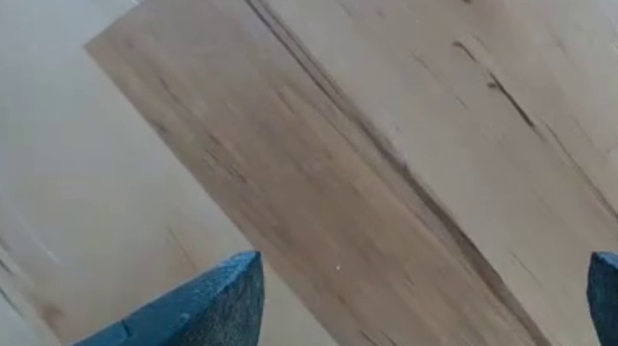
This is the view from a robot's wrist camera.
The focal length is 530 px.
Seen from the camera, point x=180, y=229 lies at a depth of 0.14 meters.
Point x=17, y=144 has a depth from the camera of 0.13 meters.
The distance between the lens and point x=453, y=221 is 0.14 meters.
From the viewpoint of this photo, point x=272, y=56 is 0.13 meters away.
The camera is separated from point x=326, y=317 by 0.14 meters.
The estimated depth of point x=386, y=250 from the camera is 0.14 meters.
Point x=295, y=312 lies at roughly 0.14 meters from the camera.
